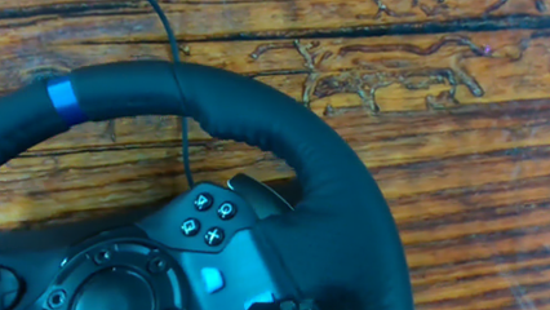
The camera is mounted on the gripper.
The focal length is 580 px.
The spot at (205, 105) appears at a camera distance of 32 cm.
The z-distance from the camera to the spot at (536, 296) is 48 cm.
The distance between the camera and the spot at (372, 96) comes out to 42 cm.
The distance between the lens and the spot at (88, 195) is 44 cm.
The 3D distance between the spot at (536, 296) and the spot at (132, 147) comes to 35 cm.
